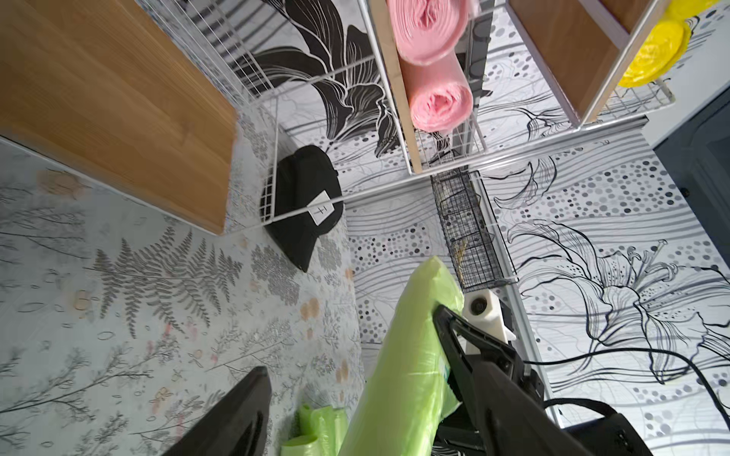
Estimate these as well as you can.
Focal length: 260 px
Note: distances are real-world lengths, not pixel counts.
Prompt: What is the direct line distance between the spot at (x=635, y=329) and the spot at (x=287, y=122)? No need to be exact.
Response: ~95 cm

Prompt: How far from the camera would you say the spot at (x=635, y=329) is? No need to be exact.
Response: ~63 cm

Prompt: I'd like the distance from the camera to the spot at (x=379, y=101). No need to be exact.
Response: ~56 cm

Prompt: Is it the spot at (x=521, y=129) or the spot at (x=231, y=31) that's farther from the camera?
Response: the spot at (x=521, y=129)

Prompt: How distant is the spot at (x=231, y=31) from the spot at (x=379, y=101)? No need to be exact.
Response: ~29 cm

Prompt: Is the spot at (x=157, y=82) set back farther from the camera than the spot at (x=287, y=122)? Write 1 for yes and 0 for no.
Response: 0

